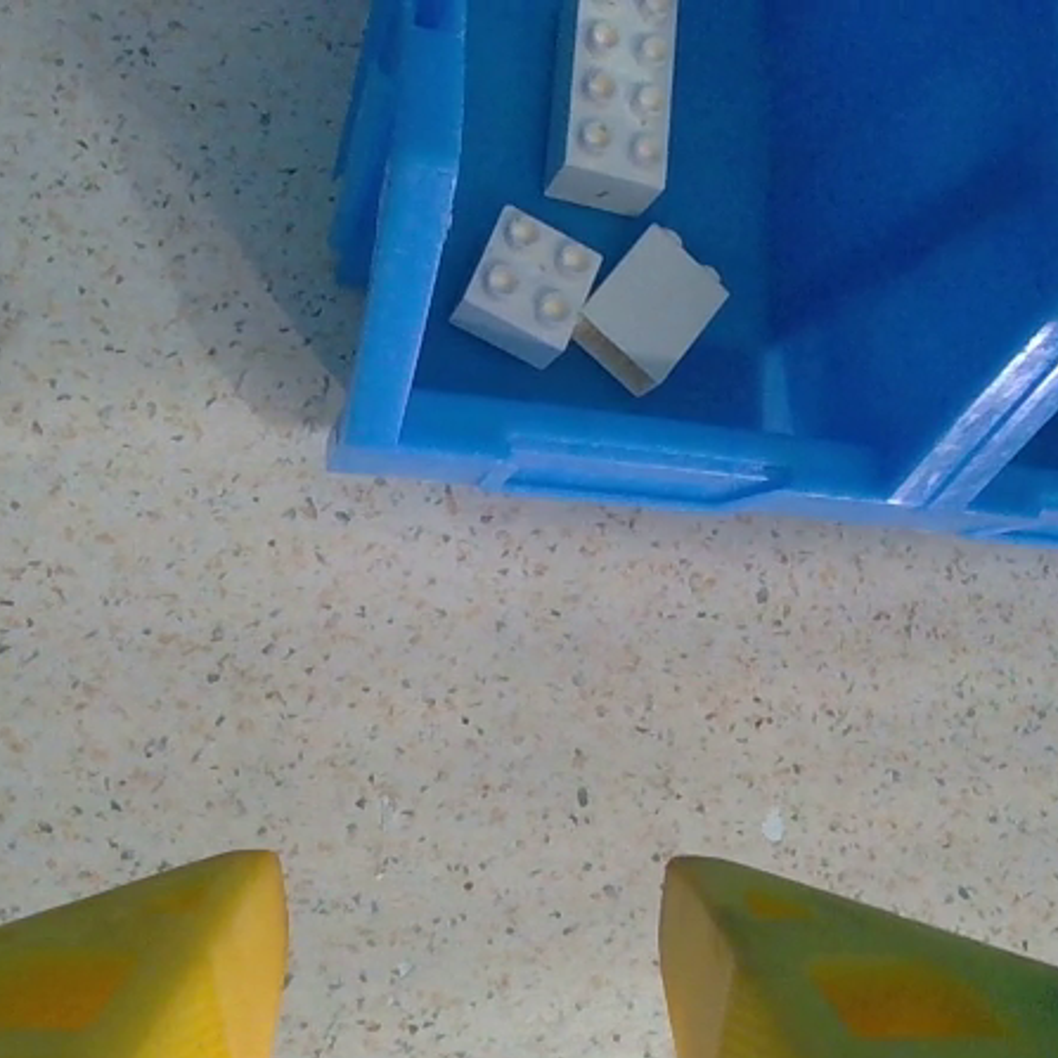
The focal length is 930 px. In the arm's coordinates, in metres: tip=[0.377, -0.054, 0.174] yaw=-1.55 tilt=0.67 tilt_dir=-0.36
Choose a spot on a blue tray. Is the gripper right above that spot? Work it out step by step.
Blue tray: at (914, 183)
Spot straight below the gripper: (304, 776)
Gap right in the image ≈ 0.141 m
Gap up in the image ≈ 0.151 m
Image right, in the arm's axes = (cos(yaw), sin(yaw)) = (cos(-1.55), sin(-1.55)) = (0.021, -1.000)
Image up, in the arm's axes = (-sin(yaw), cos(yaw)) = (1.000, 0.021)
Move = gap right · image right + gap up · image up = 0.141 · (0.021, -1.000) + 0.151 · (1.000, 0.021) = (0.154, -0.138) m
Target = tip + move = (0.377, -0.054) + (0.154, -0.138) = (0.531, -0.192) m
Length of the move = √(0.154² + (-0.138)²) = 0.207 m
Lined up (within 0.02 m)? 0.207 ≥ 0.02, so no
